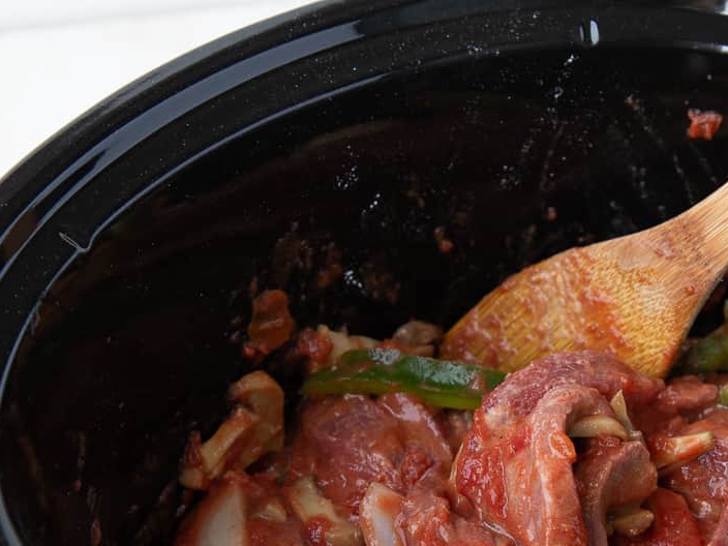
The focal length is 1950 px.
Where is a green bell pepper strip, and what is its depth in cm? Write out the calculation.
Pixel: (404, 377)
Endpoints: (310, 374), (499, 383)
Apparent span = √((499 - 310)² + (383 - 374)²) = 189 px
Physical span ≈ 5.7 cm
Distance from the camera = focal length · physical span / apparent span = 1950 · 5.7 / 189 = 58.8 cm
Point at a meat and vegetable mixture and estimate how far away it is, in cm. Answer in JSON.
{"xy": [514, 499], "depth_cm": 52.1}
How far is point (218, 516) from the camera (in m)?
0.566
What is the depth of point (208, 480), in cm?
57.6
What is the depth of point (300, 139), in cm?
55.5
